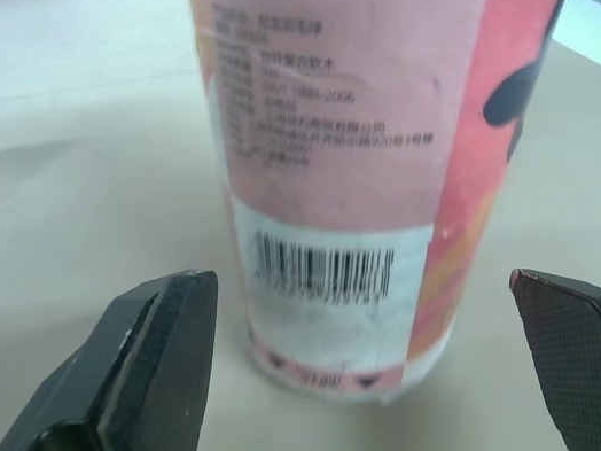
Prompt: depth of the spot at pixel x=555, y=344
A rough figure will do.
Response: I'd estimate 8 centimeters.

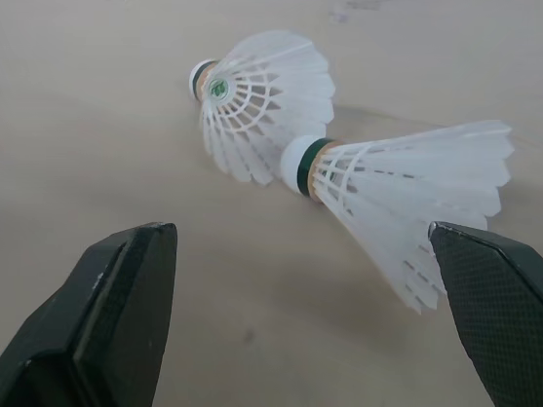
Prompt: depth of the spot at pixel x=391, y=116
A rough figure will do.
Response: I'd estimate 19 centimeters.

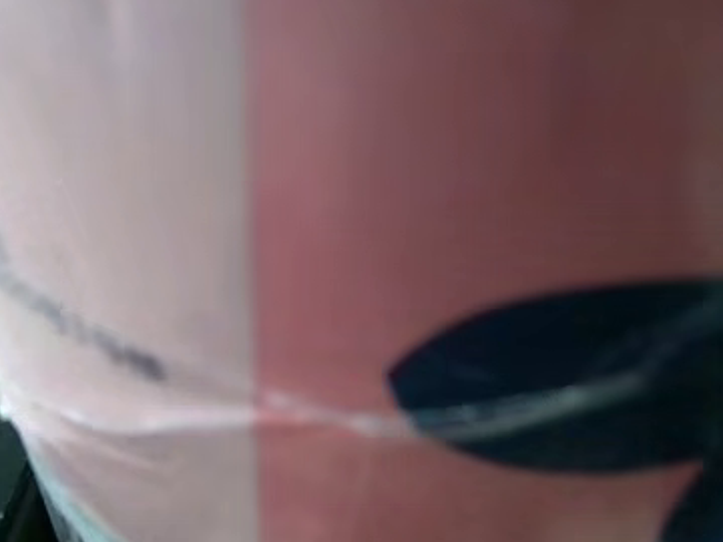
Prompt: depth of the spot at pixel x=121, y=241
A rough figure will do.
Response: I'd estimate 5 centimeters.

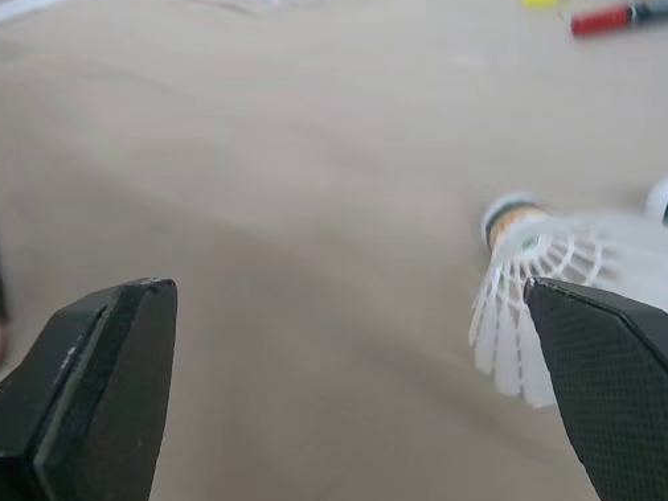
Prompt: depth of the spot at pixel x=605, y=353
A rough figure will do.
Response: I'd estimate 8 centimeters.

